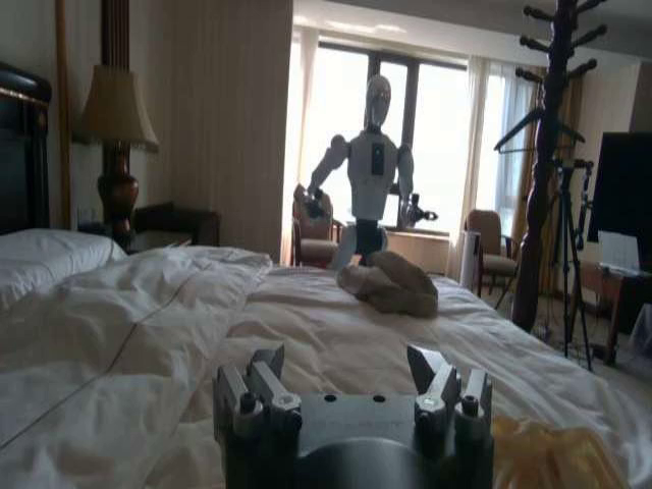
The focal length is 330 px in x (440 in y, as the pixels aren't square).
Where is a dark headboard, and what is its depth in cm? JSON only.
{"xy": [25, 94], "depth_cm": 150.2}
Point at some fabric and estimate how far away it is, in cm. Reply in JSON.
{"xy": [394, 285], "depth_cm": 130.7}
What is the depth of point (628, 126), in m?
3.91
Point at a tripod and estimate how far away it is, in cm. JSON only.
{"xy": [566, 231], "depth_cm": 254.6}
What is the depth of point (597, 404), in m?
0.78
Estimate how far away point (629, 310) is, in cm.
291.3
